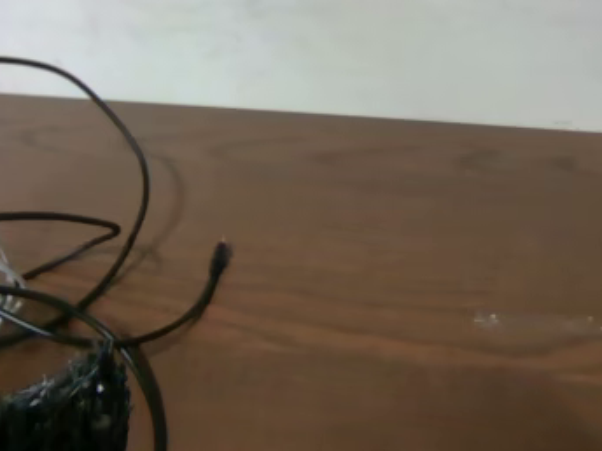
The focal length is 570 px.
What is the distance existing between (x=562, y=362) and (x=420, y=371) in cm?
8.2

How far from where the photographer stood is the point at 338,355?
1.096 ft

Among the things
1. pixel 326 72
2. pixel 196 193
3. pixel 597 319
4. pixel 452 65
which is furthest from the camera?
pixel 326 72

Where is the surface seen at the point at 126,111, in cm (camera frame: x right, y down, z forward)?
(-19.0, -12.9, 66.8)

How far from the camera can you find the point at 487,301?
35.8 centimetres

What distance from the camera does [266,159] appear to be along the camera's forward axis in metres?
0.544

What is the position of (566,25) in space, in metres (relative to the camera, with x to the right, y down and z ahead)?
(0.257, -0.195, 0.509)

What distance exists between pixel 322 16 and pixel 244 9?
0.082 meters

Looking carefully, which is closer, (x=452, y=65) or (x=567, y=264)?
(x=567, y=264)

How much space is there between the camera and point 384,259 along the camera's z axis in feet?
1.323

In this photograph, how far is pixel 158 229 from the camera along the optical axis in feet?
1.516

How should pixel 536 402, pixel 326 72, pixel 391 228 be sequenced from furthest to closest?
pixel 326 72 > pixel 391 228 > pixel 536 402

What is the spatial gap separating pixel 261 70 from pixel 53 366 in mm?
378

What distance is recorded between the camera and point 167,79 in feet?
2.162

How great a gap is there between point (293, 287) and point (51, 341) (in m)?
0.146

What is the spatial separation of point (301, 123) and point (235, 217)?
0.183 m

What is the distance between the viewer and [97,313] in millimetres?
388

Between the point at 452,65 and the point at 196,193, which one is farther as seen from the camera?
the point at 452,65

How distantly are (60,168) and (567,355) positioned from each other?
46.4 cm

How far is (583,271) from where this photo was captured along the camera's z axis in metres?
0.370

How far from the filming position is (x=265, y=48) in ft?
1.990

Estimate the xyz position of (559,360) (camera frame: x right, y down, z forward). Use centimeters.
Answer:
(14.8, 7.9, 31.0)
